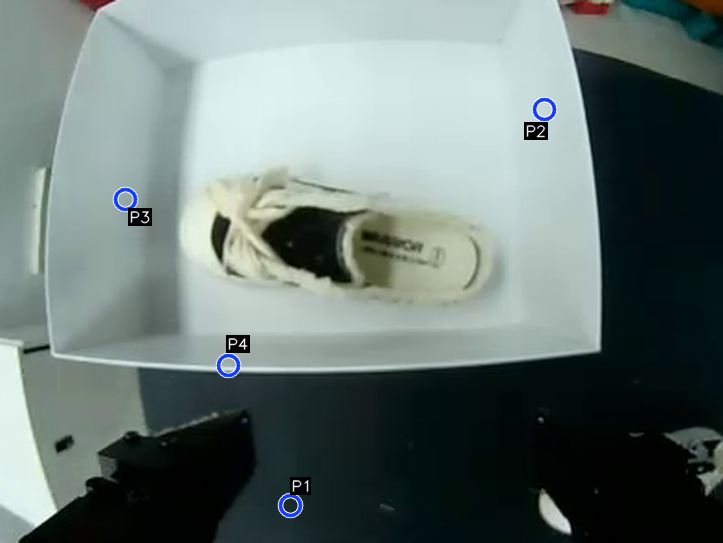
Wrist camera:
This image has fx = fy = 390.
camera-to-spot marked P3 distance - 0.32 meters
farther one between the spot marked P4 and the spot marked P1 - the spot marked P1
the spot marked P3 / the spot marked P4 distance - 0.22 meters
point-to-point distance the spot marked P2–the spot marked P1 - 0.43 meters
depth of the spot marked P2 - 0.25 meters
